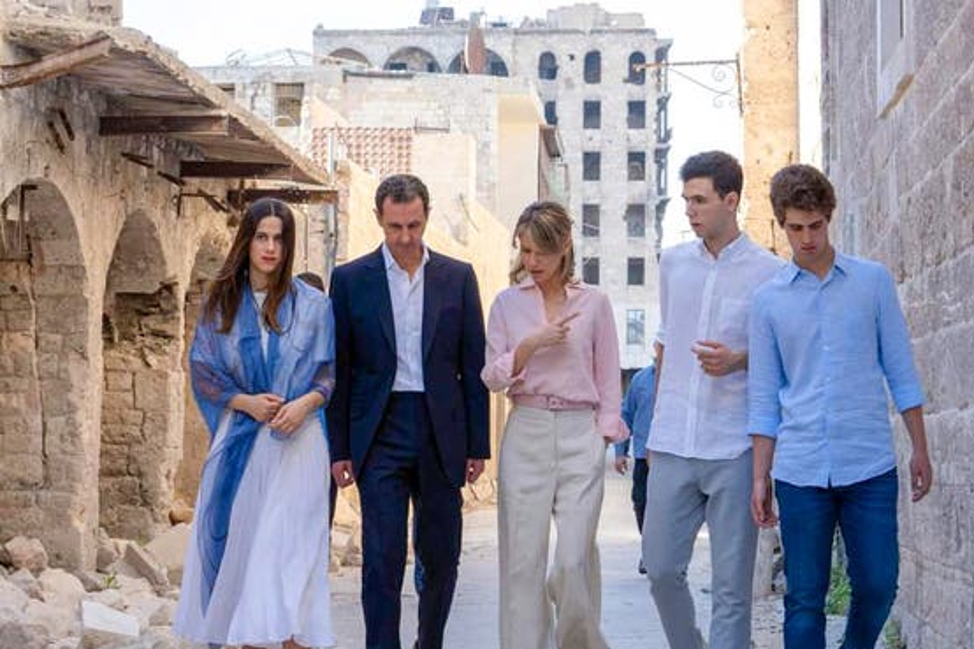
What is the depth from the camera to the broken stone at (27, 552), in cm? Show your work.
Edges: (0, 554), (48, 554)
True size across the line of sight ≈ 32.4 cm
Size in pixels = 48 − 0 = 48 px
Focal length ≈ 1720 px
Depth = focal length × true size ÷ size in pixels = 1720 × 32.4 ÷ 48 = 1161.0 cm
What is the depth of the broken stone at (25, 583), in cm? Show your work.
Edges: (6, 570), (39, 597)
True size across the line of sight ≈ 26.5 cm
Size in pixels = √((39 − 6)² + (597 − 570)²) = 43 px
Depth = focal length × true size ÷ size in pixels = 1720 × 26.5 ÷ 43 = 1060.0 cm
